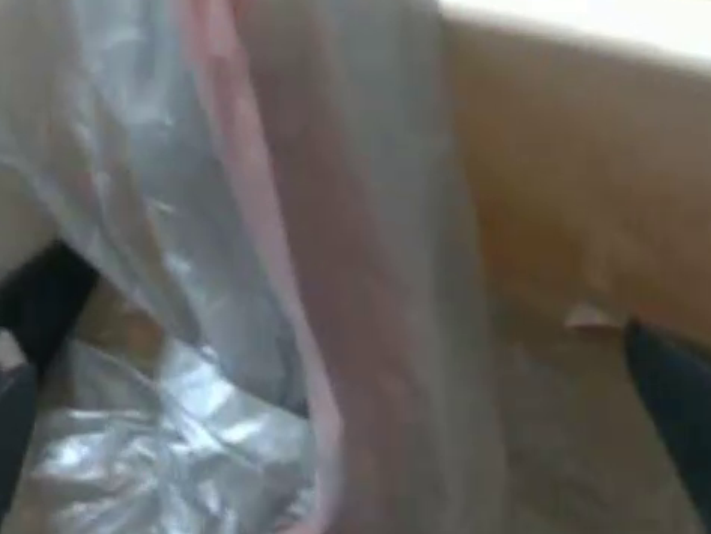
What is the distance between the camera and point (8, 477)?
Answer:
0.107 m
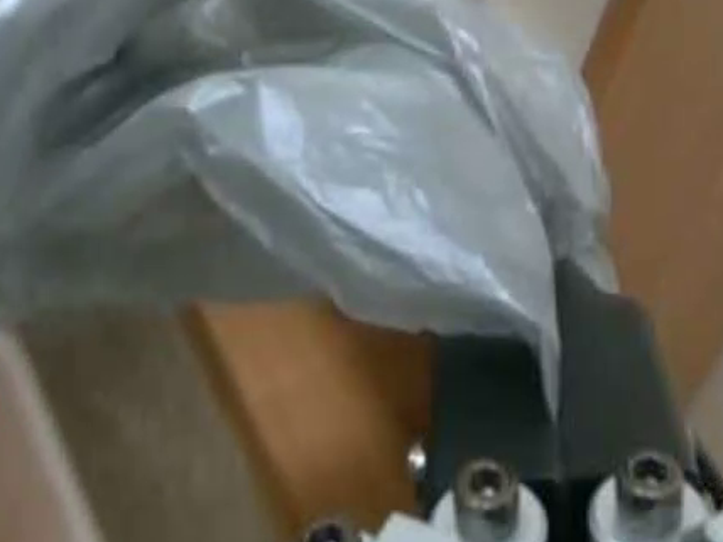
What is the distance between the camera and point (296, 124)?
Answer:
0.121 m
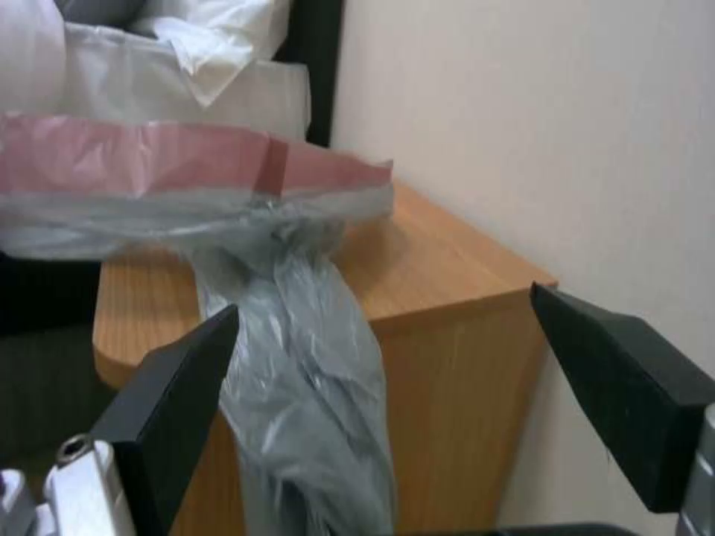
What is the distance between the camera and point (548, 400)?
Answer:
0.357 m
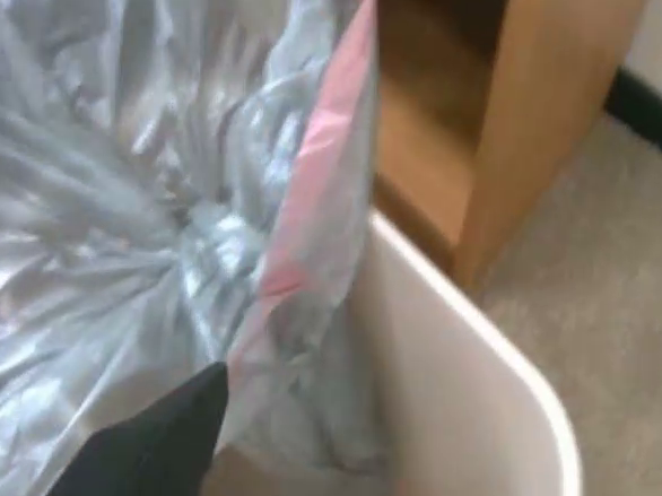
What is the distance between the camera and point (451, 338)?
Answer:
0.318 m
